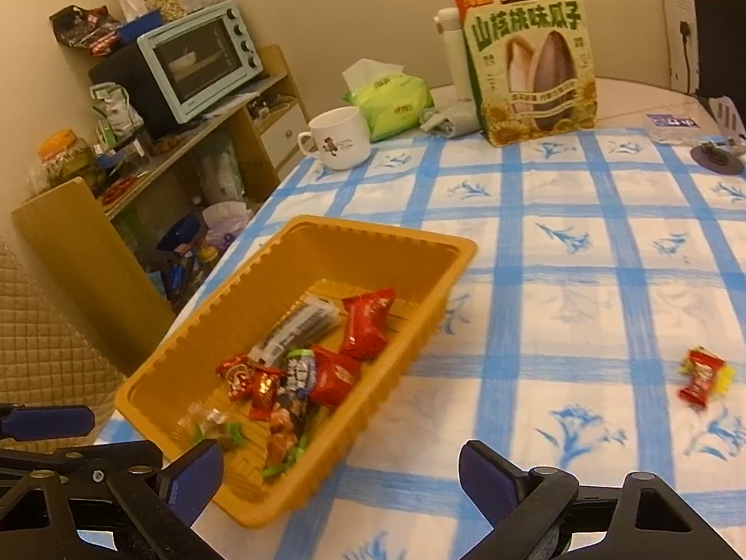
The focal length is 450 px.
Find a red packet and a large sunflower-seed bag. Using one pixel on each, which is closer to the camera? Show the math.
Red packet: pixel (366, 324), depth ≈ 37.1 cm
Large sunflower-seed bag: pixel (530, 58), depth ≈ 48.0 cm
Compare the depths: 37.1 < 48.0
Closer: red packet
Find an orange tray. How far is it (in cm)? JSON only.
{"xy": [223, 321], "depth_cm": 41.7}
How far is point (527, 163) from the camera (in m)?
0.53
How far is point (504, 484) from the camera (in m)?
0.10
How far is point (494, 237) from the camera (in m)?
0.44
